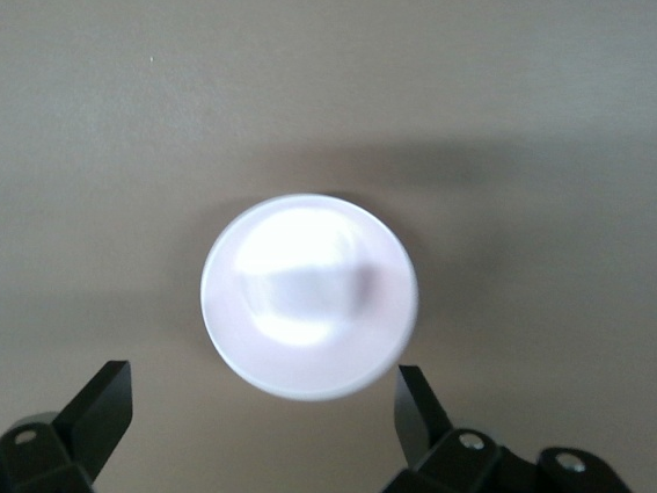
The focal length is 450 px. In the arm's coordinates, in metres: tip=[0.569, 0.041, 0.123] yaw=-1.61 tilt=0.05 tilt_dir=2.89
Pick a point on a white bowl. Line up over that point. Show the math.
White bowl: at (309, 284)
Spot straight below the gripper: (278, 291)
Offset right in the image: about 0.021 m
Offset up in the image: about 0.004 m
Image right, in the arm's axes = (cos(yaw), sin(yaw)) = (cos(-1.61), sin(-1.61)) = (-0.039, -0.999)
Image up, in the arm's axes = (-sin(yaw), cos(yaw)) = (0.999, -0.039)
Move = offset right * image right + offset up * image up = 0.021 * (-0.039, -0.999) + 0.004 * (0.999, -0.039) = (0.003, -0.021) m
Goal = tip + move = (0.569, 0.041) + (0.003, -0.021) = (0.572, 0.020) m
Length of the move = sqrt(0.003^2 + (-0.021)^2) = 0.021 m
Lined up before the move (within 0.02 m)? 0.021 >= 0.02, so no
